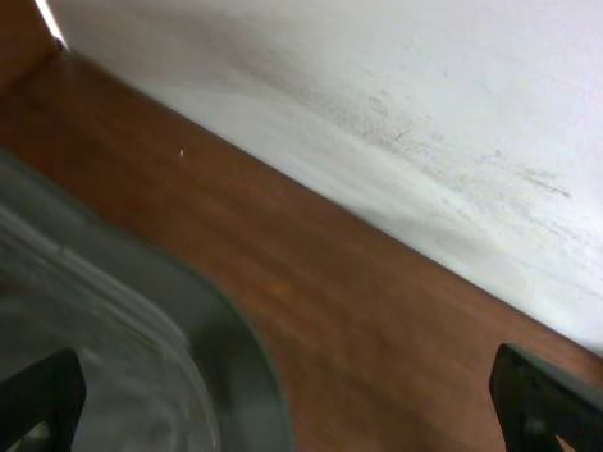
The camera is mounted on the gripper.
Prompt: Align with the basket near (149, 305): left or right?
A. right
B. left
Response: B

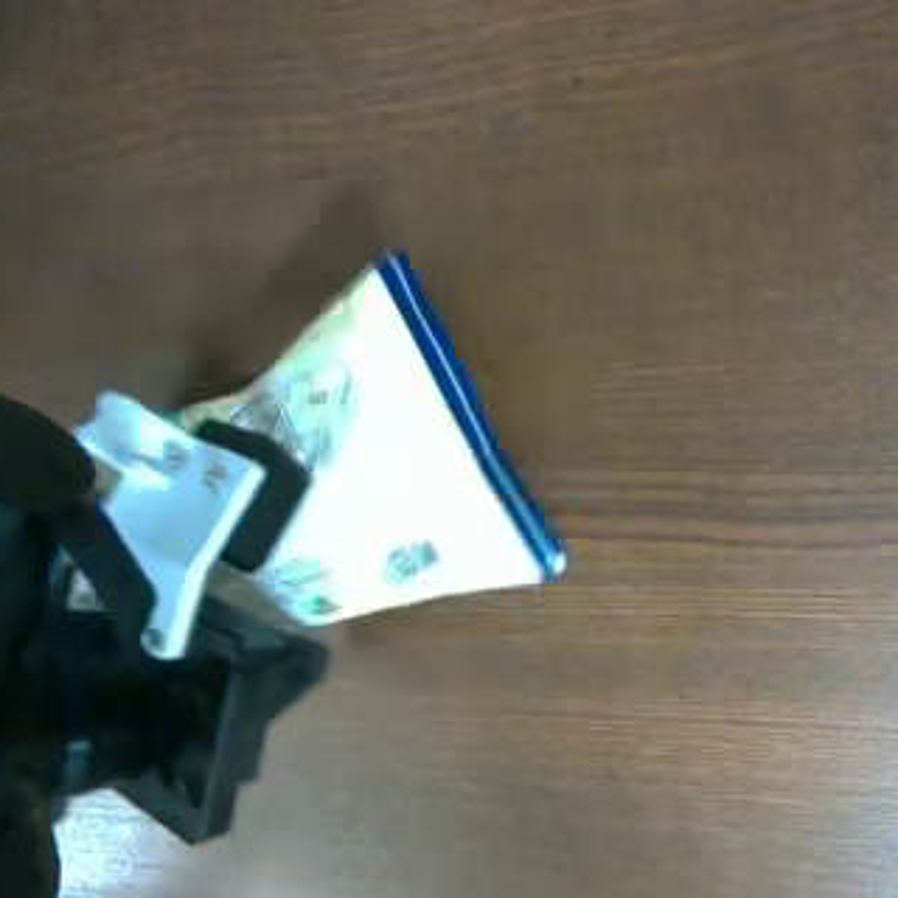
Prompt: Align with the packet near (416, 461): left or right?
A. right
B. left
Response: B

